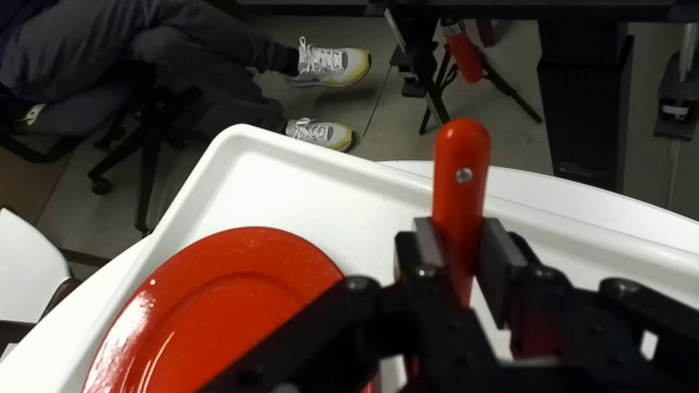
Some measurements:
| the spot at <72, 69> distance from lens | 109 cm. |
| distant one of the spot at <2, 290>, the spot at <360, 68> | The spot at <360, 68>. |
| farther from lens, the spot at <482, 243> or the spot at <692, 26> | The spot at <692, 26>. |
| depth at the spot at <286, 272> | 37 cm. |
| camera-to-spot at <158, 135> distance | 155 cm. |
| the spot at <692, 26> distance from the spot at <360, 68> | 110 cm. |
